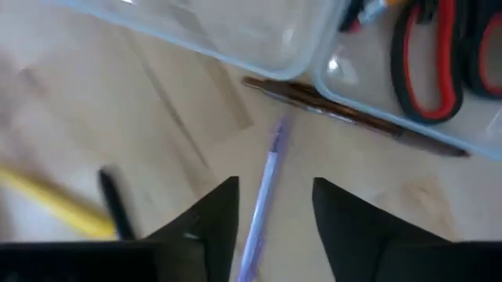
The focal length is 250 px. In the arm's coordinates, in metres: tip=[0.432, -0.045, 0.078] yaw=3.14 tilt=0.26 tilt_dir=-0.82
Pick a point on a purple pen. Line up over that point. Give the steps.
Purple pen: pixel (263, 184)
Spot straight below the gripper: (285, 156)
Error right in the image ≈ -0.016 m
Error up in the image ≈ -0.021 m
Image right, in the arm's axes = (cos(yaw), sin(yaw)) = (cos(3.14), sin(3.14)) = (-1.000, 0.002)
Image up, in the arm's axes = (-sin(yaw), cos(yaw)) = (-0.002, -1.000)
Move = error right · image right + error up · image up = -0.016 · (-1.000, 0.002) + (-0.021) · (-0.002, -1.000) = (0.016, 0.021) m
New position = tip + move = (0.432, -0.045) + (0.016, 0.021) = (0.448, -0.024) m
Distance to move = √(0.016² + 0.021²) = 0.026 m
Lined up before moving (within 0.02 m)? 0.026 ≥ 0.02, so no
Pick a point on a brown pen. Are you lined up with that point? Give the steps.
Brown pen: pixel (353, 117)
Spot straight below the gripper: (285, 156)
Error right in the image ≈ 0.042 m
Error up in the image ≈ 0.026 m
Image right, in the arm's axes = (cos(yaw), sin(yaw)) = (cos(3.14), sin(3.14)) = (-1.000, 0.002)
Image up, in the arm's axes = (-sin(yaw), cos(yaw)) = (-0.002, -1.000)
Move = error right · image right + error up · image up = 0.042 · (-1.000, 0.002) + 0.026 · (-0.002, -1.000) = (-0.042, -0.026) m
New position = tip + move = (0.432, -0.045) + (-0.042, -0.026) = (0.390, -0.071) m
Distance to move = √((-0.042)² + (-0.026)²) = 0.049 m
Lined up (within 0.02 m)? 0.049 ≥ 0.02, so no
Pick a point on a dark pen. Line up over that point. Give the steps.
Dark pen: pixel (116, 203)
Spot straight below the gripper: (285, 156)
Error right in the image ≈ -0.128 m
Error up in the image ≈ -0.038 m
Image right, in the arm's axes = (cos(yaw), sin(yaw)) = (cos(3.14), sin(3.14)) = (-1.000, 0.002)
Image up, in the arm's axes = (-sin(yaw), cos(yaw)) = (-0.002, -1.000)
Move = error right · image right + error up · image up = -0.128 · (-1.000, 0.002) + (-0.038) · (-0.002, -1.000) = (0.128, 0.038) m
New position = tip + move = (0.432, -0.045) + (0.128, 0.038) = (0.560, -0.007) m
Distance to move = √(0.128² + 0.038²) = 0.134 m
Lined up before moving (within 0.02 m)? 0.134 ≥ 0.02, so no
